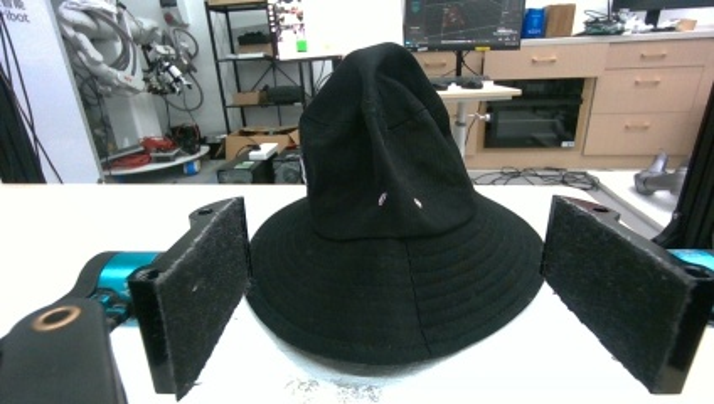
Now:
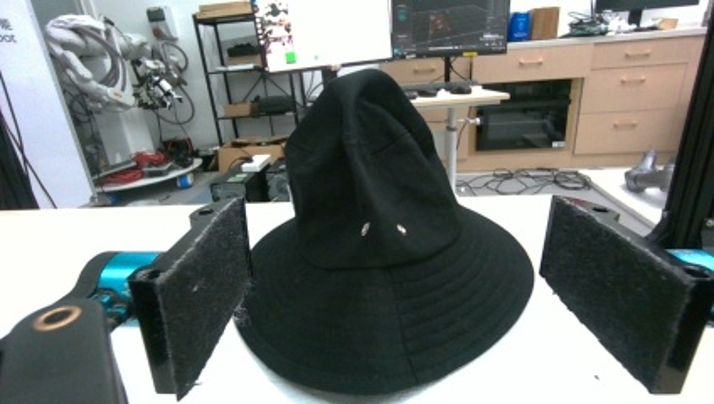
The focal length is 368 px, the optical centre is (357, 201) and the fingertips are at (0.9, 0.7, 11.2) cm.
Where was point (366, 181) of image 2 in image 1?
[384, 151]
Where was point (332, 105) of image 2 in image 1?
[349, 77]
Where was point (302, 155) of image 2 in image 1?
[317, 128]
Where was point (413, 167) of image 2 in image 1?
[430, 144]
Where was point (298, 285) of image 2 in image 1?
[311, 257]
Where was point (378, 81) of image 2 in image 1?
[397, 55]
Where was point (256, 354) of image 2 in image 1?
[266, 324]
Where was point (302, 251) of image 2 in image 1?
[314, 225]
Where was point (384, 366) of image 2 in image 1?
[398, 336]
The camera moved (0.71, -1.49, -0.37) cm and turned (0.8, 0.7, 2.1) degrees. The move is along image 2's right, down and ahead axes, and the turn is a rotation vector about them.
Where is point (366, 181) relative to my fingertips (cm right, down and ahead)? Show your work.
Same point in image 1: (384, 151)
Lens distortion: small
With the camera's turn undone = (384, 151) rotated by (-0.8, -0.7, -2.1) degrees = (378, 155)
Disparity in y = 155 - 181 = -26 px
Pixels from centre = 155 - 201 = -46 px
Depth = (focal length × move down - pixels from centre × move ahead) / disparity = (368 × (-1.49) - (-46) × (-0.37)) / (-26) = (-548.32 - 17.02) / (-26) = -565.34 / (-26) = 21.7 cm
Right of the camera = (x - centre x) × depth / focal length = (366 - 357) × 21.7 / 368 = 0.5 cm
Down from the camera = (y - centre y) × depth / focal length = (181 - 201) × 21.7 / 368 = -1.2 cm
Offset = (right, down, depth) - fingertips = (0.5, -1.2, 21.7) - (0.9, 0.7, 11.2) = (-0.4, -1.9, 10.5) cm
Between the fingers? no
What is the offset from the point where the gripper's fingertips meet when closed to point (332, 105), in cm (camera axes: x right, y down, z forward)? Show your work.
Same point in image 1: (349, 77)
Lens distortion: small
With the camera's turn undone = (349, 77) rotated by (-0.8, -0.7, -2.1) degrees = (340, 83)
Disparity in y = 83 - 105 = -22 px
Pixels from centre = 83 - 201 = -118 px
Depth = (focal length × move down - pixels from centre × move ahead) / disparity = (368 × (-1.49) - (-118) × (-0.37)) / (-22) = (-548.32 - 43.66) / (-22) = -591.98 / (-22) = 26.9 cm
Right of the camera = (x - centre x) × depth / focal length = (332 - 357) × 26.9 / 368 = -1.8 cm
Down from the camera = (y - centre y) × depth / focal length = (105 - 201) × 26.9 / 368 = -7.0 cm
Offset = (right, down, depth) - fingertips = (-1.8, -7.0, 26.9) - (0.9, 0.7, 11.2) = (-2.7, -7.7, 15.7) cm
Between the fingers? no
